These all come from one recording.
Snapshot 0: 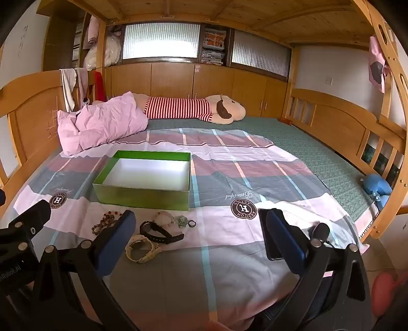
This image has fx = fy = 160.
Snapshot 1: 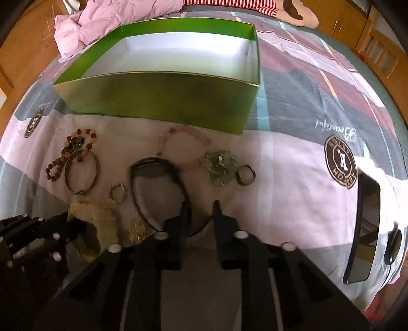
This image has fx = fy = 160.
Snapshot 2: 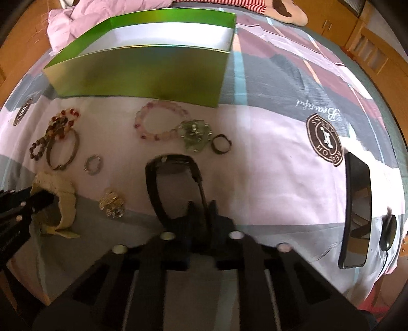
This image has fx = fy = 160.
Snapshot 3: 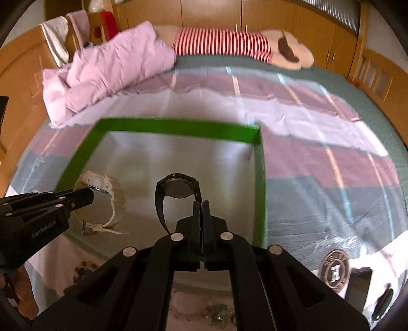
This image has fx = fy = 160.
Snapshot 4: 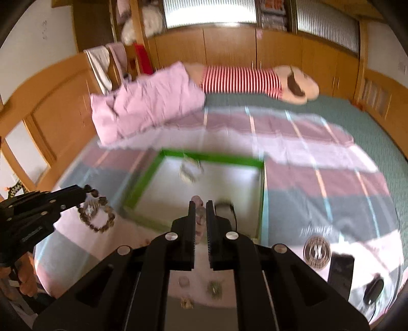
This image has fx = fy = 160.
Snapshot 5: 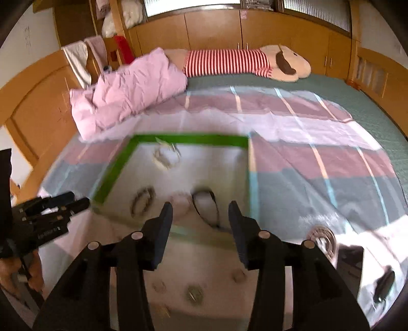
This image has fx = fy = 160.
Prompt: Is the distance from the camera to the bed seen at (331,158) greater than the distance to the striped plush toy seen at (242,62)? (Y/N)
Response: N

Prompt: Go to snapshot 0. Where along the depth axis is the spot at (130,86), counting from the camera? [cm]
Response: 118.2 cm

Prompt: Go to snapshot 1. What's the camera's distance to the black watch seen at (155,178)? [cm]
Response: 15.2 cm

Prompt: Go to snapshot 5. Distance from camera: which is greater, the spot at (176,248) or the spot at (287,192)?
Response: The spot at (287,192)

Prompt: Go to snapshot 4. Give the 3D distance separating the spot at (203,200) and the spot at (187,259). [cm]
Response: 31.9 cm

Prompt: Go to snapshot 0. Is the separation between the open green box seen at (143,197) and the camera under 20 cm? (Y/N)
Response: N

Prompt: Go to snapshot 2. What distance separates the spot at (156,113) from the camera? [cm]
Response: 16.1 cm

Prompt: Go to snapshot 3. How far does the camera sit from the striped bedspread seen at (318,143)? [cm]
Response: 28.4 cm

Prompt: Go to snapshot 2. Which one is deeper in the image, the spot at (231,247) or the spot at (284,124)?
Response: The spot at (284,124)

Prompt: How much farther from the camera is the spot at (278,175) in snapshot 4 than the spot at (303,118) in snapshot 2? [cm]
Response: 21.7 cm

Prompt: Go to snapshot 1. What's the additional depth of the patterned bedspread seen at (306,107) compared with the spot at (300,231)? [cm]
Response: 6.3 cm

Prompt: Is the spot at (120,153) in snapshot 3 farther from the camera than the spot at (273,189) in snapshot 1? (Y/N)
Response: Y

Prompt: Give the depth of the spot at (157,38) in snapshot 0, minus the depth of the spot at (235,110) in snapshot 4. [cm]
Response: 34.2 cm

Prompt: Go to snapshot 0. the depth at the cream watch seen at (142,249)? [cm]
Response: 29.9 cm

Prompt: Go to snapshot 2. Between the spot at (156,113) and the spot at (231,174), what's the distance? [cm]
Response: 10.3 cm

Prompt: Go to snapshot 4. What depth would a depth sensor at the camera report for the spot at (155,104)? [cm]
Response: 62.9 cm

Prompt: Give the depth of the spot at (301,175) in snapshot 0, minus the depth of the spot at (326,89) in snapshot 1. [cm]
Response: 38.4 cm

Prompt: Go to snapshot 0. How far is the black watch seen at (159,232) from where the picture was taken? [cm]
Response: 34.7 cm

